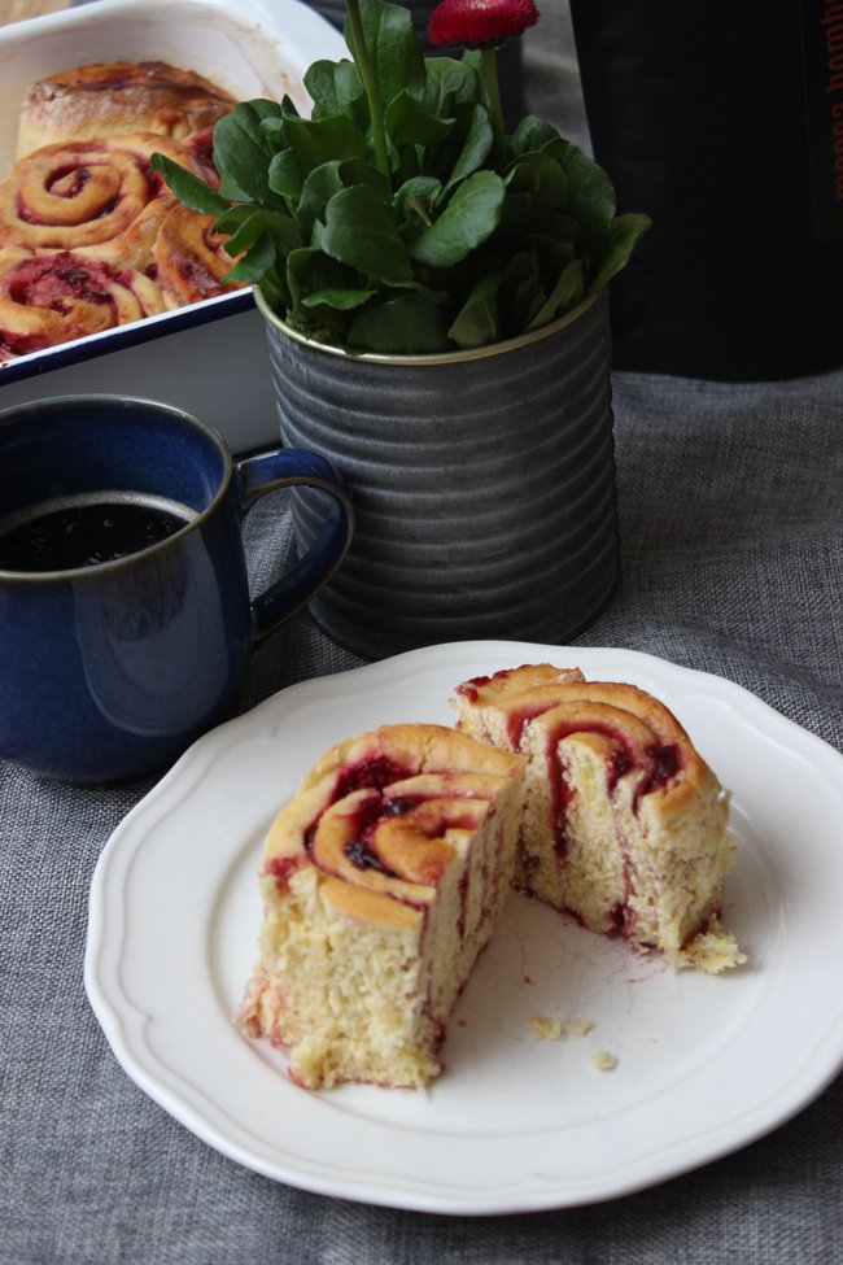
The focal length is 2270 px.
How far is the sliced brioche roll seen at (381, 902) from me, looking through this camera?
A: 87.2 centimetres
B: 33.3 centimetres
C: 53.9 centimetres
C
For the log: distance between the point at (34, 452) and the sliced brioche roll seen at (381, 902)?
A: 19.1 centimetres
B: 79.8 centimetres
C: 49.6 centimetres
D: 30.8 centimetres
A
At what distance from the camera does the glazed bun top seen at (118, 103) appear?
A: 83.7 centimetres
B: 55.7 centimetres
C: 37.1 centimetres
A
How far is the metal tin can vase from me, looking through this camera?
A: 31.2 centimetres
B: 64.5 centimetres
C: 133.5 centimetres
B
